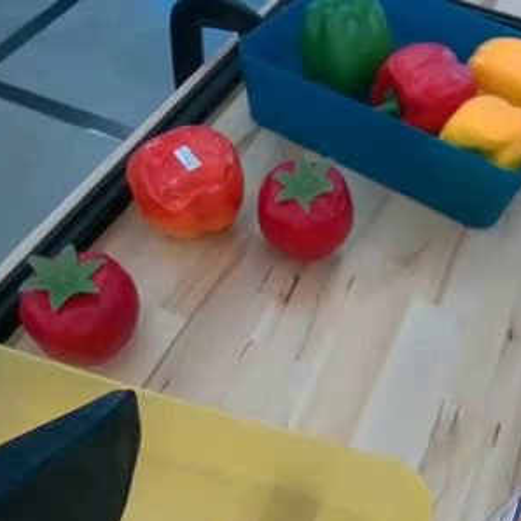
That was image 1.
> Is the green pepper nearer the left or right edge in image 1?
Right
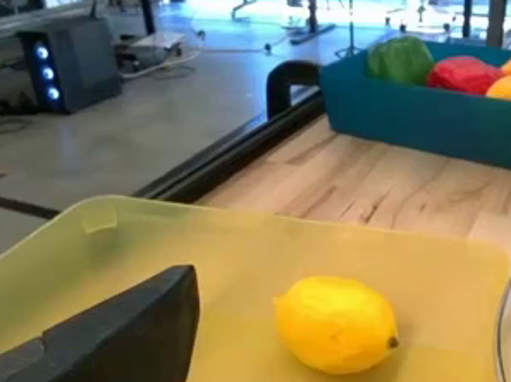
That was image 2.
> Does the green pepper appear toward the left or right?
Right
